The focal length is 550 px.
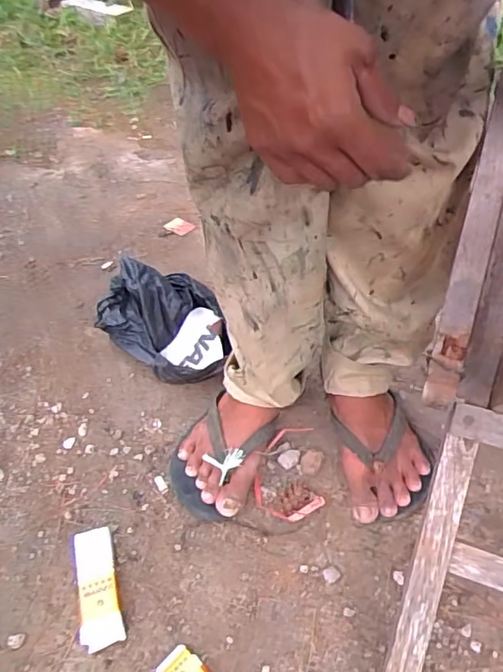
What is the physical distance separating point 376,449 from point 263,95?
46.8 centimetres

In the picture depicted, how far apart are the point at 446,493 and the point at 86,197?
1.134 m

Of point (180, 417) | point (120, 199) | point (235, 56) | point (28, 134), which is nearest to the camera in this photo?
point (235, 56)

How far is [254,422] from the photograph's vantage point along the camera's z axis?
0.709 meters

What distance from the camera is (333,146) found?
36.1 cm

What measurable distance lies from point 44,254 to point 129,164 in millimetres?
439

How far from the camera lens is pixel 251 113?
1.232 feet

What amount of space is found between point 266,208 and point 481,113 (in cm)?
22.9

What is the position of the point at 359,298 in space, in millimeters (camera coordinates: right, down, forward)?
(118, -43, 605)

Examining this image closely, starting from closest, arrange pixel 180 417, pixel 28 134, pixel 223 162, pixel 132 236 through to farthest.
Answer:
pixel 223 162, pixel 180 417, pixel 132 236, pixel 28 134

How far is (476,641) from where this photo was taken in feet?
1.911

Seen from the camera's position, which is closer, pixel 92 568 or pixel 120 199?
pixel 92 568

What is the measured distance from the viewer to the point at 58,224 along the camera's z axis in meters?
1.245

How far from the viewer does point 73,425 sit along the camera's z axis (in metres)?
0.787

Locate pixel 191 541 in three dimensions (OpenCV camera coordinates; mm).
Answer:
(-73, 247, 662)

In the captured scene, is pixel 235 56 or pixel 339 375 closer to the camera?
pixel 235 56

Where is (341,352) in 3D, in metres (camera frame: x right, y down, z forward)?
(0.112, 0.020, 0.687)

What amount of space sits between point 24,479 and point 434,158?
632mm

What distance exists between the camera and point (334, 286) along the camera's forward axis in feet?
2.102

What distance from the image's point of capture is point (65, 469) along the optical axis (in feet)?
2.412

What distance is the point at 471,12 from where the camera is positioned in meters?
0.413

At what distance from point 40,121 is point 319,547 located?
1694 millimetres

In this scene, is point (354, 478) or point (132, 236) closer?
point (354, 478)
